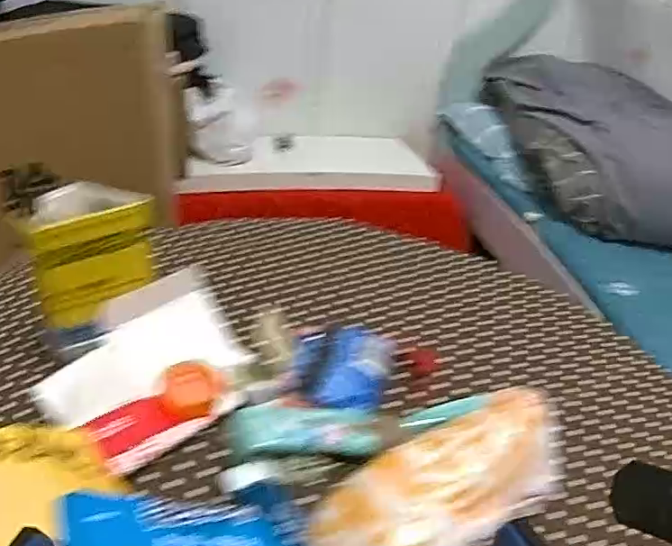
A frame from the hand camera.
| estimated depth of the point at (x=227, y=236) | 42 cm |
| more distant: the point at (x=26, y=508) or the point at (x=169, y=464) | The point at (x=169, y=464) |
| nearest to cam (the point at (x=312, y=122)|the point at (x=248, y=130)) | The point at (x=248, y=130) |
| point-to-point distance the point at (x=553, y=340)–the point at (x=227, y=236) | 25 cm |
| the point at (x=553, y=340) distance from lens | 36 cm |
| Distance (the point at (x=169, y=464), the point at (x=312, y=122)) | 149 cm |
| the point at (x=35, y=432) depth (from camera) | 20 cm |
